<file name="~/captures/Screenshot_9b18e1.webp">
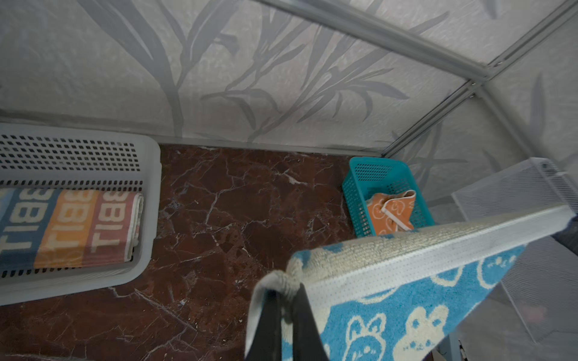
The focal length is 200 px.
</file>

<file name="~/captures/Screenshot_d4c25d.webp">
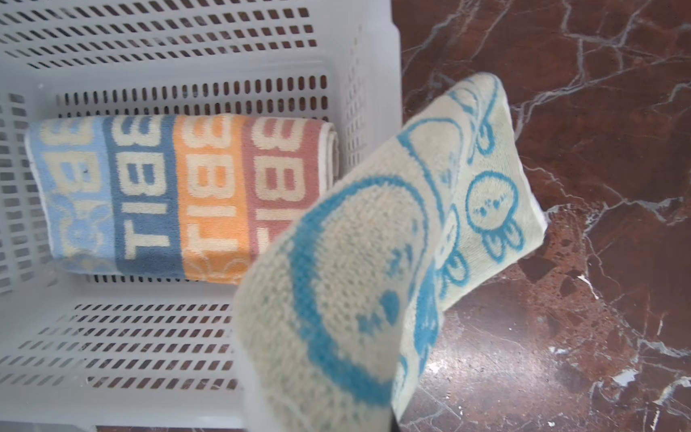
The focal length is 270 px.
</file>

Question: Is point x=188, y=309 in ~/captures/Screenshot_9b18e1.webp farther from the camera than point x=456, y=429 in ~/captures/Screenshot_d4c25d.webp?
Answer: yes

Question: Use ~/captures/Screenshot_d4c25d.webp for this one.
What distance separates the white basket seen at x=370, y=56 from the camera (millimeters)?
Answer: 134 millimeters

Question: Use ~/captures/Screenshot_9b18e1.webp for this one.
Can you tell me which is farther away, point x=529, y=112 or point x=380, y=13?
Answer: point x=529, y=112

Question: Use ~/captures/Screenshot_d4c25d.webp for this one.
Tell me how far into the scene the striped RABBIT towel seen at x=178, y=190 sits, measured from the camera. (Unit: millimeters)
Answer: 224 millimeters

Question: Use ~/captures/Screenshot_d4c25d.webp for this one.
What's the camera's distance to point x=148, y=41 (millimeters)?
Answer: 210 millimeters

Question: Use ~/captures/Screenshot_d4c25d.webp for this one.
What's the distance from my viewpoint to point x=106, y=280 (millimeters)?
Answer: 276 millimeters

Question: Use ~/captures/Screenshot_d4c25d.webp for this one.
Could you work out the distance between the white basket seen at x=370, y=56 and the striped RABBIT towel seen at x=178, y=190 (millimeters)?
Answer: 181 millimeters

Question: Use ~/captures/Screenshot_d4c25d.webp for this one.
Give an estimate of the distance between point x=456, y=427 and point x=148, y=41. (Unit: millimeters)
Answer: 418 millimeters

